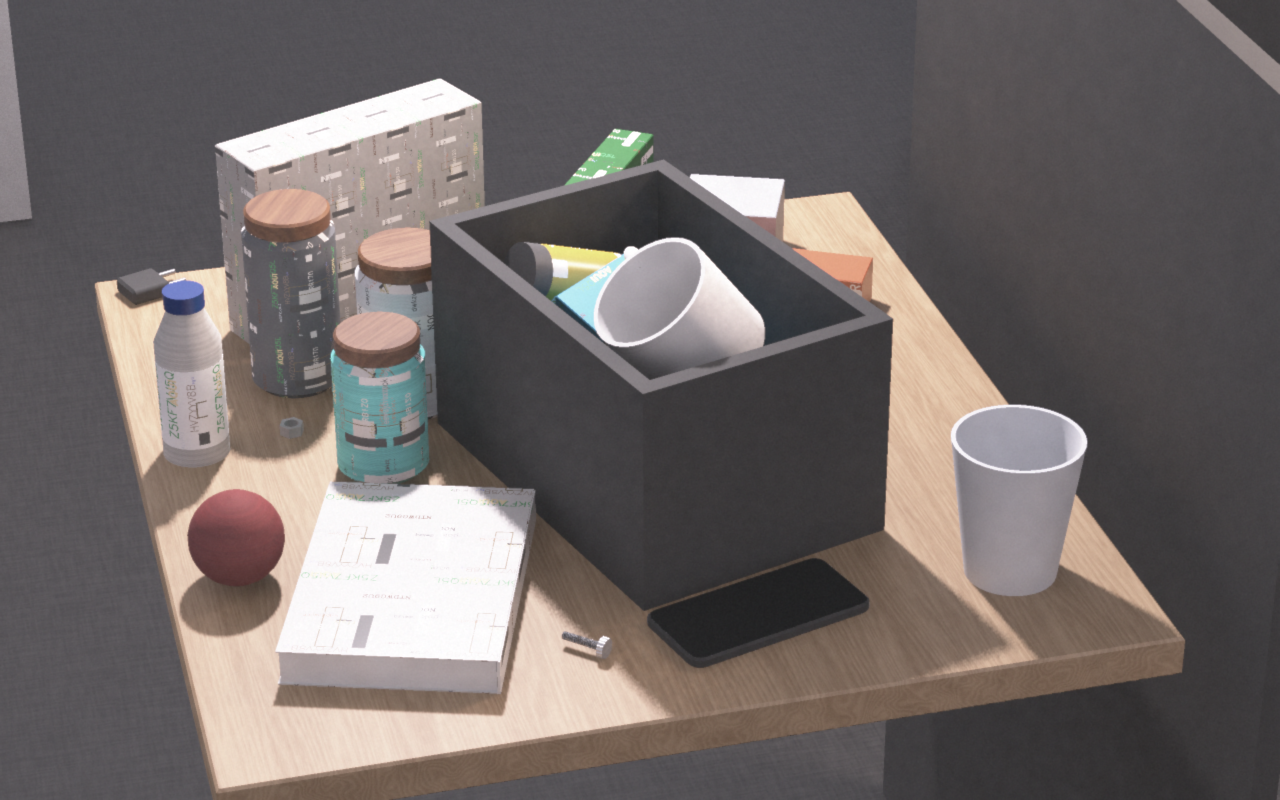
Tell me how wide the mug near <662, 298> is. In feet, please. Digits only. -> 0.3
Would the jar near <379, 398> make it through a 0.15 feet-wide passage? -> no
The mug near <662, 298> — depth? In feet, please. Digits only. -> 7.0
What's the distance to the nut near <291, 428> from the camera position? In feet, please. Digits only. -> 7.5
